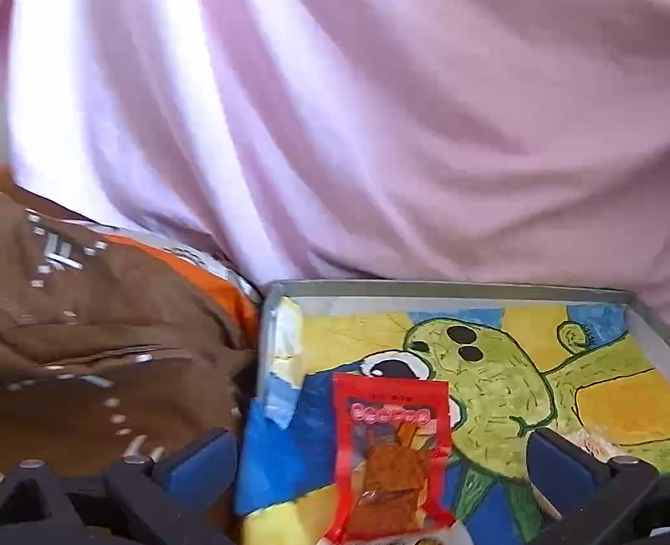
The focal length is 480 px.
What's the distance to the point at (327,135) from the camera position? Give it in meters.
The point at (327,135) is at a depth of 0.363 meters.
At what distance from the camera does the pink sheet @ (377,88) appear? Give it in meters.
From where the picture was taken, the pink sheet @ (377,88) is about 0.372 meters away.
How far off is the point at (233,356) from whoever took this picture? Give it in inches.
The depth of the point at (233,356) is 11.4 inches.
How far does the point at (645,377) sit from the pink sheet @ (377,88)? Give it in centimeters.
The pink sheet @ (377,88) and the point at (645,377) are 33.4 centimeters apart.
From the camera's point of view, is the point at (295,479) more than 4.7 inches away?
Yep
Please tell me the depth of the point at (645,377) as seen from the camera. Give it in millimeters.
Along the camera's viewing axis, the point at (645,377) is 344 millimeters out.
